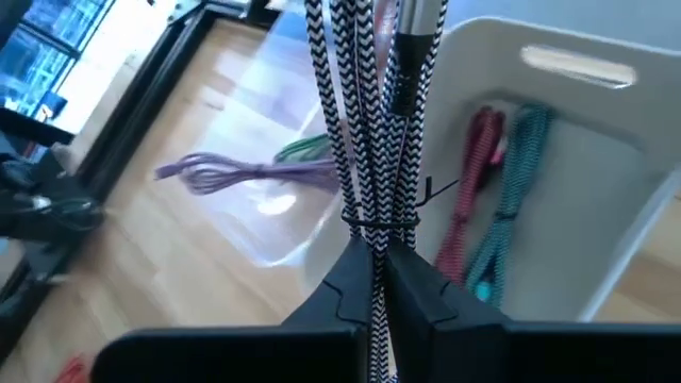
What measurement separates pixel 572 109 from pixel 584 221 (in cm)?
7.3

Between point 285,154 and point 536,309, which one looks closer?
point 536,309

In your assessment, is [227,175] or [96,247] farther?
[96,247]

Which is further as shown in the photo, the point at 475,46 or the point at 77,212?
the point at 77,212

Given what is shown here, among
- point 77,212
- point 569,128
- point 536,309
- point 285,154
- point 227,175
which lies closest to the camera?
point 536,309

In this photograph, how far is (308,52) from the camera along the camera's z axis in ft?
1.25

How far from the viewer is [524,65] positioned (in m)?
0.21

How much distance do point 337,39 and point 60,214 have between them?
52.4cm

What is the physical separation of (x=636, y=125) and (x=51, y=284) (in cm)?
66.5

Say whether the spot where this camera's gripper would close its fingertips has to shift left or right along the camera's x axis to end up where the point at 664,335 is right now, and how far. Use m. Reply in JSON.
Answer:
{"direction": "right", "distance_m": 0.022}

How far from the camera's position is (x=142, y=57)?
1.788 feet

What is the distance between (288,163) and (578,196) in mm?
230

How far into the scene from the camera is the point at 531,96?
0.768 ft

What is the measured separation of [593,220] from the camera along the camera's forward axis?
212 millimetres

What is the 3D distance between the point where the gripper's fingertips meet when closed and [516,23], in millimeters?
163

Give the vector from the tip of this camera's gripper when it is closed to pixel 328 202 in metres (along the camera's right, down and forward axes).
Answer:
(-0.027, -0.009, 0.201)

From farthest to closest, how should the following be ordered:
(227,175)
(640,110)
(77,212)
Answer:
(77,212) → (227,175) → (640,110)

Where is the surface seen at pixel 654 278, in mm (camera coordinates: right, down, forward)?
(176, 49, 195)

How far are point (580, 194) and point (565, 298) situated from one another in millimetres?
67

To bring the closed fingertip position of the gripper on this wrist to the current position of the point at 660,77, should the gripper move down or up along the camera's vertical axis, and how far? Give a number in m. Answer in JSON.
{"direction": "up", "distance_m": 0.073}

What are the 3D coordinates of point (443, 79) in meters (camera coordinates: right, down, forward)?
(0.063, -0.073, 0.223)

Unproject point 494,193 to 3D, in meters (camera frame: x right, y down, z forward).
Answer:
(0.103, 0.001, 0.238)

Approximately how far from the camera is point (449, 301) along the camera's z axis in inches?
2.58

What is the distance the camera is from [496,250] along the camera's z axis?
0.22 meters

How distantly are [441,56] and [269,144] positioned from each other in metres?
0.21

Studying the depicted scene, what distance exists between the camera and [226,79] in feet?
1.43

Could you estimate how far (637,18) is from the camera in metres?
0.24
